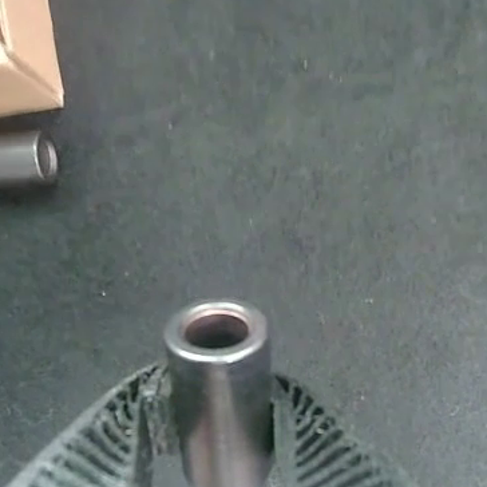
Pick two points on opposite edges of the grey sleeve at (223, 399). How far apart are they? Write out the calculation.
True size ≈ 1.9 cm
Endpoints: (171, 404), (270, 395)
Size in the image = sqrt((270 - 171)^2 + (404 - 395)^2) = 99 px
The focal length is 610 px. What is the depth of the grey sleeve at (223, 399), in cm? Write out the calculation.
Depth = focal length * true size / size in the image = 610 * 1.9 / 99 = 11.7 cm
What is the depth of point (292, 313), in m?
0.209
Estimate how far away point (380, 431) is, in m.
0.205
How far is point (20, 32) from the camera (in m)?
0.185
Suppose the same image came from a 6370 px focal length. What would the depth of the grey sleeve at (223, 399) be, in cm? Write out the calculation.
Depth = focal length * true size / size in the image = 6370 * 1.9 / 99 = 122.3 cm
